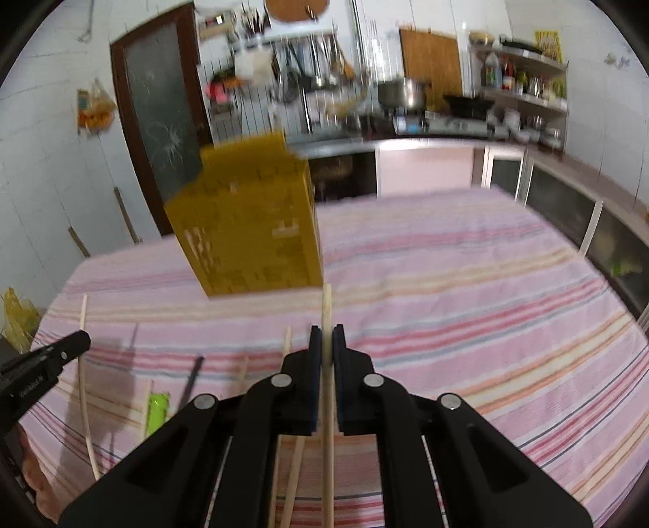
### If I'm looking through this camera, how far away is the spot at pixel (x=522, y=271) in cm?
About 24.4 cm.

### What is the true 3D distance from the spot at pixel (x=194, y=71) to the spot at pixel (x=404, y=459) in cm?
171.0 cm

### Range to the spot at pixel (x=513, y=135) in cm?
I'd say 108.3 cm.

